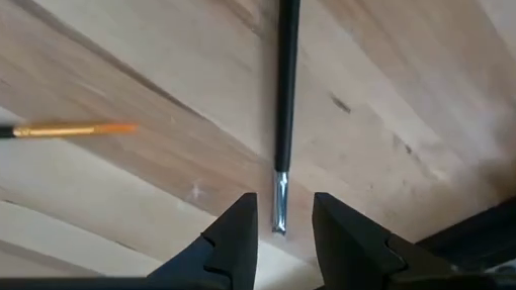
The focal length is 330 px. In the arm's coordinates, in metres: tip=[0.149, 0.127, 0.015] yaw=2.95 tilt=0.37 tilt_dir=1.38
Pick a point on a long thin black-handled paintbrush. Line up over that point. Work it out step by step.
Long thin black-handled paintbrush: pixel (284, 86)
Where the gripper would land: (285, 148)
Offset right in the image ≈ -0.002 m
Offset up in the image ≈ 0.028 m
Image right, in the arm's axes = (cos(yaw), sin(yaw)) = (cos(2.95), sin(2.95)) = (-0.982, 0.190)
Image up, in the arm's axes = (-sin(yaw), cos(yaw)) = (-0.190, -0.982)
Move = offset right × image right + offset up × image up = -0.002 × (-0.982, 0.190) + 0.028 × (-0.190, -0.982) = (-0.003, -0.028) m
New position = tip + move = (0.149, 0.127) + (-0.003, -0.028) = (0.146, 0.099) m
Distance to move = √((-0.003)² + (-0.028)²) = 0.028 m
Lined up before the move (within 0.02 m)? 0.028 ≥ 0.02, so no
